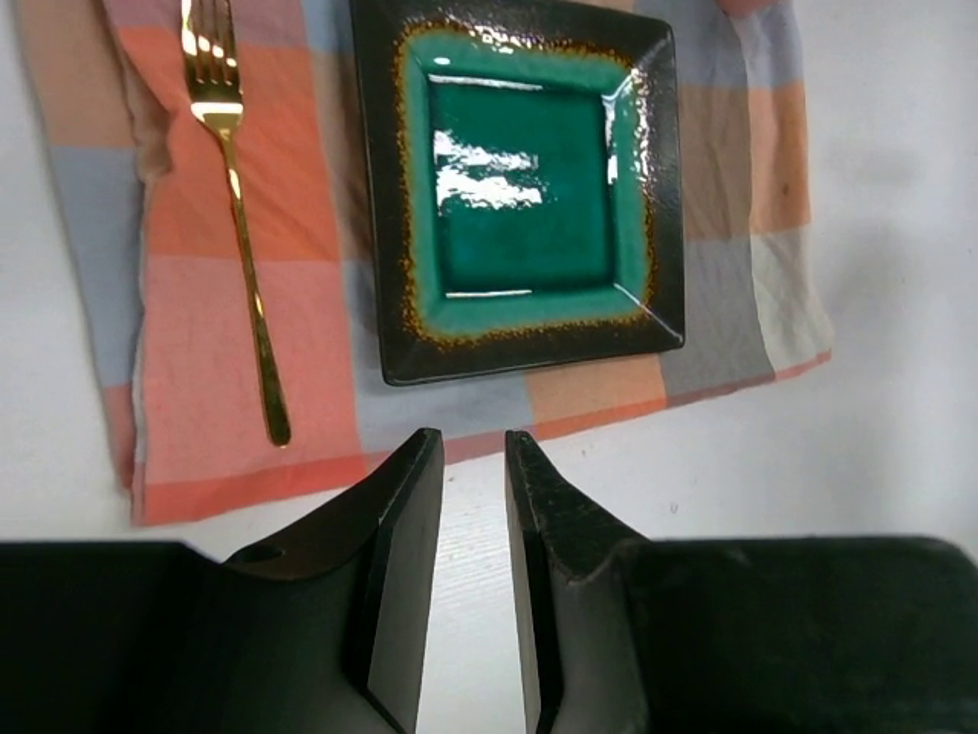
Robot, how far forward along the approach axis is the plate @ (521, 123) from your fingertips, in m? 0.248 m
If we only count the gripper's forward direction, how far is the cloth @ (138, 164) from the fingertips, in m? 0.158 m
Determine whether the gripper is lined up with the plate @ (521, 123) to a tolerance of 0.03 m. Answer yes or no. No
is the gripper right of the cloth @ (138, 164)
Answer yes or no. Yes
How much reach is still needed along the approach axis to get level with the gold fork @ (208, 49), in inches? 7.9 in
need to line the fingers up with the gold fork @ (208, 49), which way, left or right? Left
